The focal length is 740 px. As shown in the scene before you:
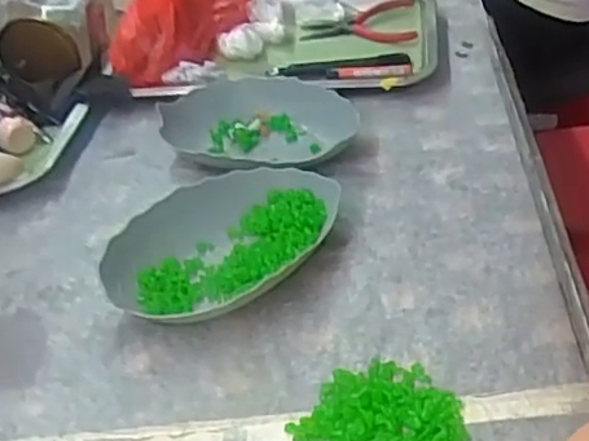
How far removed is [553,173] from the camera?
1.007 metres

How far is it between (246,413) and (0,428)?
0.138m

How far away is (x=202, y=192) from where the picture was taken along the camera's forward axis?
0.556 meters

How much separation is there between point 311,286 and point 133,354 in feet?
0.384

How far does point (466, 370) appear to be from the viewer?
0.419 meters

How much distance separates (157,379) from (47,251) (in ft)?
0.532

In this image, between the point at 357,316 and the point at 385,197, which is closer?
the point at 357,316

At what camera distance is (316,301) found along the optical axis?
0.484 m

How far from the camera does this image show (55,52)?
0.712 metres

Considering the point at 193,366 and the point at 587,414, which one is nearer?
the point at 587,414

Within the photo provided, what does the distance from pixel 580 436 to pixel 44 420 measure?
30.0 centimetres

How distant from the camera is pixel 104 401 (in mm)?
447

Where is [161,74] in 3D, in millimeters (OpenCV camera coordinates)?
(-117, -133, 715)

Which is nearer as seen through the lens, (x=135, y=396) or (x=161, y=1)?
(x=135, y=396)

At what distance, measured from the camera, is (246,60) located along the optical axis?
29.64 inches

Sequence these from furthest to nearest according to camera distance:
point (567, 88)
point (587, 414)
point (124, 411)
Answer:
point (567, 88) > point (124, 411) > point (587, 414)

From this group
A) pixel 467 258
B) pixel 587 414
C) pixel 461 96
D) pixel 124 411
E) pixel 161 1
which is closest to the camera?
pixel 587 414

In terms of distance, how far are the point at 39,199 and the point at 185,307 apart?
0.188m

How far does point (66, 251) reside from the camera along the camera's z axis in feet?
1.856

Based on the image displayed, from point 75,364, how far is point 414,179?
27.2 centimetres

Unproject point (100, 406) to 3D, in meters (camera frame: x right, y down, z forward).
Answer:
(-0.108, 0.107, 0.445)

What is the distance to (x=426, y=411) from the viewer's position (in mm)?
393

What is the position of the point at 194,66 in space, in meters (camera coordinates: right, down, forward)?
(-0.088, -0.143, 0.722)
